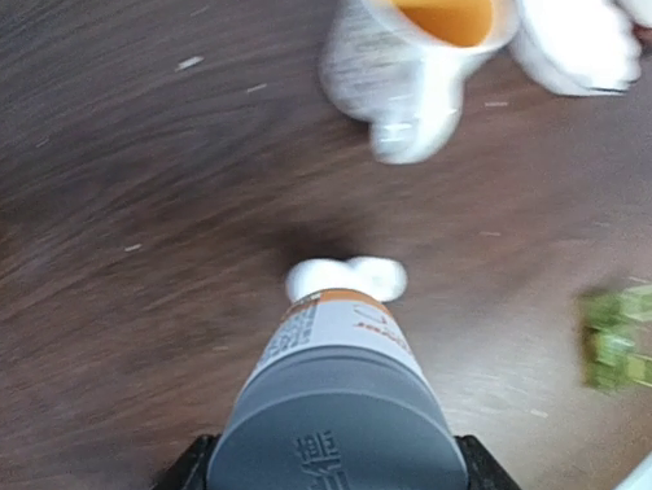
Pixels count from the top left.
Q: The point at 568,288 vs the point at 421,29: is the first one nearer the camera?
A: No.
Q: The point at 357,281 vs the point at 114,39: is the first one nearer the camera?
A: Yes.
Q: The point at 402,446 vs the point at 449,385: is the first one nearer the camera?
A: Yes.
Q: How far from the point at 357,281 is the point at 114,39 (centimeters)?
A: 25.8
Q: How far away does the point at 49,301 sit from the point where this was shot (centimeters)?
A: 26.4
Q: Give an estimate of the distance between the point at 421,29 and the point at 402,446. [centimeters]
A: 26.5
